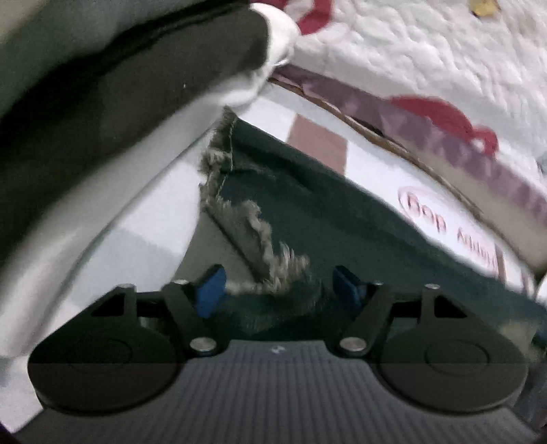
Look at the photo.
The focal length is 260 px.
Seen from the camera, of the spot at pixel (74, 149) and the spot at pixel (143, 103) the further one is the spot at pixel (143, 103).
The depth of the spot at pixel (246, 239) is 6 in.
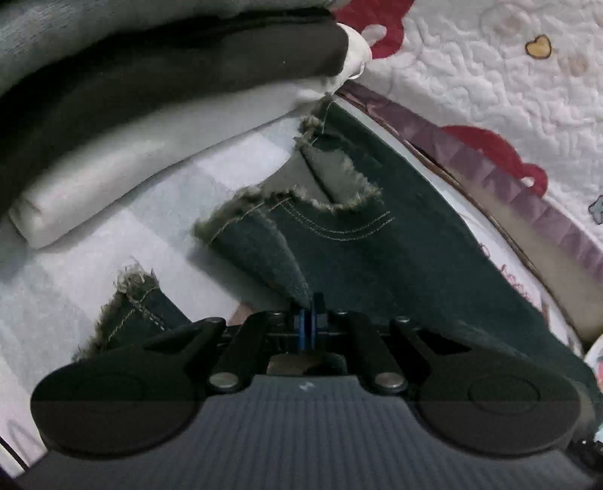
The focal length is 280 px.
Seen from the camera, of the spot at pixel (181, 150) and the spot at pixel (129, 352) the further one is the spot at pixel (181, 150).
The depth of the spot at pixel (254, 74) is 7 in.
